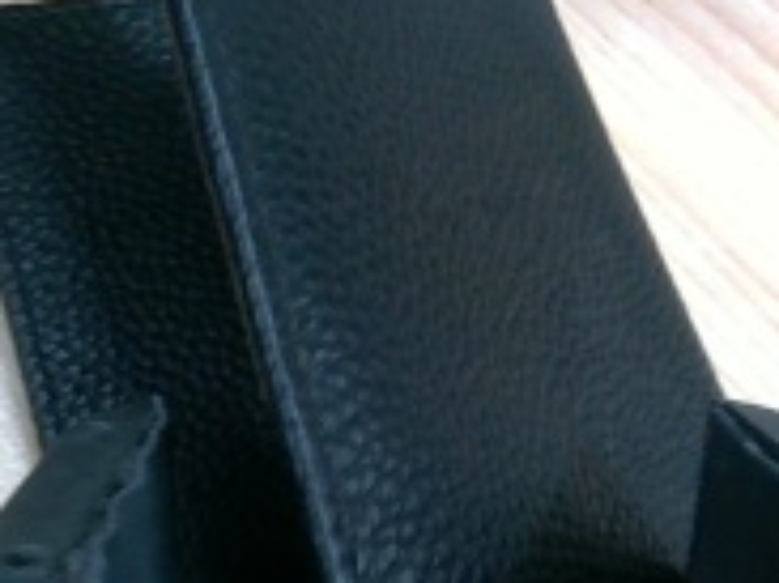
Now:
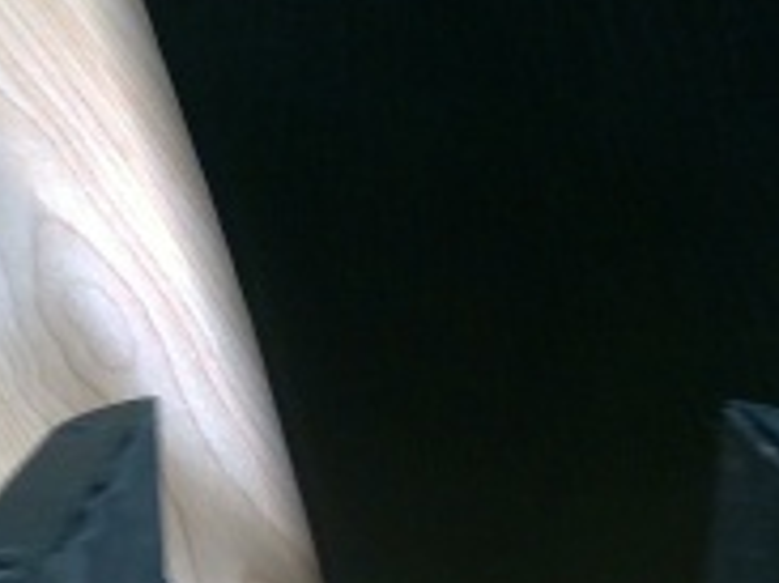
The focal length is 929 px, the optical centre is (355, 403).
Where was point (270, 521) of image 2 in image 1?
hidden
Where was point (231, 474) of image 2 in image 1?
hidden
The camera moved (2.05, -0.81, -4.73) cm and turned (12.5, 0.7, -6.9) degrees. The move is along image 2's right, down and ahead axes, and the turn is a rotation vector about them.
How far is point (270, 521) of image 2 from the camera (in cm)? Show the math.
In image 1: hidden, so can't triangulate
Depth ~ 19.4 cm
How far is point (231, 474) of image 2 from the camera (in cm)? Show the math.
In image 1: hidden, so can't triangulate
Depth ~ 19.7 cm
